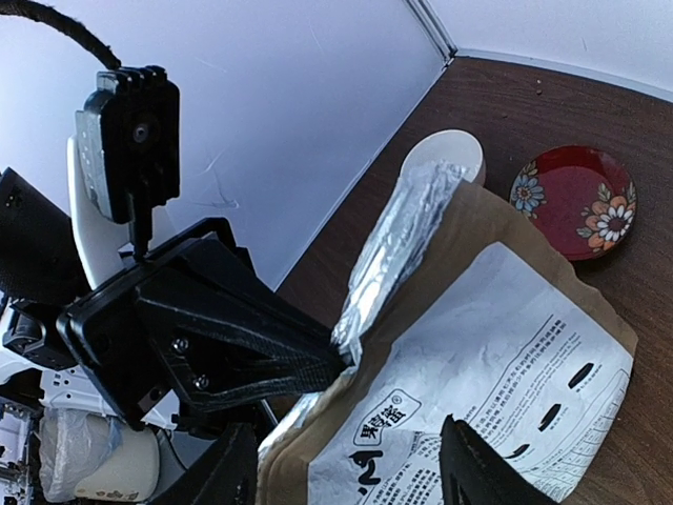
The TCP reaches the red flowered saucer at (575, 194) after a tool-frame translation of 27.3 cm right, 0.5 cm up and 29.1 cm forward.
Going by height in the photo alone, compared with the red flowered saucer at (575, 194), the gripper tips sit lower.
